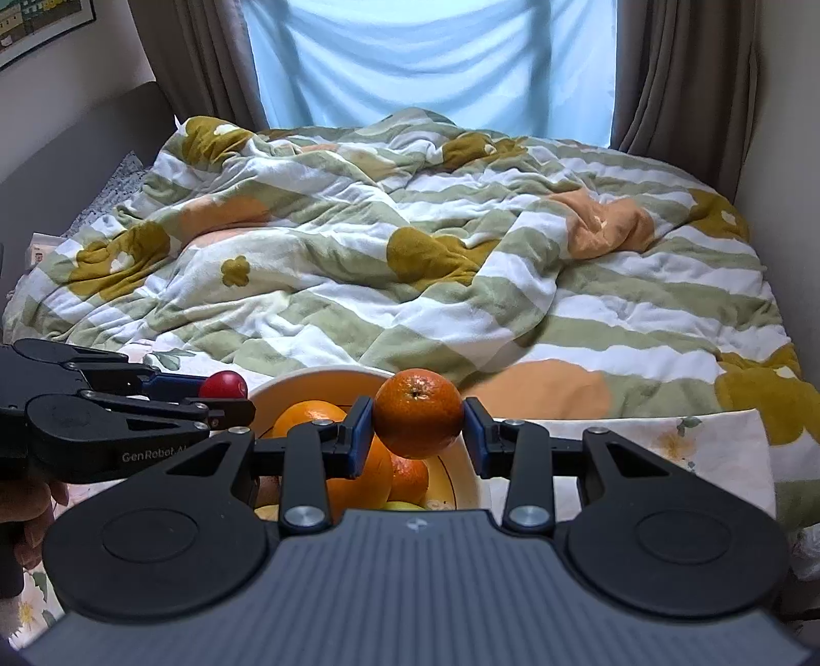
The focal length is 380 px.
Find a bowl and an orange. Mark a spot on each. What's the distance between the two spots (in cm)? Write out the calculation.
Bowl: pixel (454, 482), depth ≈ 21.6 cm
Orange: pixel (416, 408), depth ≈ 12.2 cm
Gap across the image ≈ 7.5 cm
Depth gap = 21.6 - 12.2 = 9.4 cm
Straight-line distance = sqrt(gap across the image^2 + depth gap^2) = sqrt(7.5^2 + 9.4^2) = 12.0 cm
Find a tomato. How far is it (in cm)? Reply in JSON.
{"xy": [223, 384], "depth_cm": 20.0}
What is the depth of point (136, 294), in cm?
71.5
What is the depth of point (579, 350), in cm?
48.9
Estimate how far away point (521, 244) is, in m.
0.58
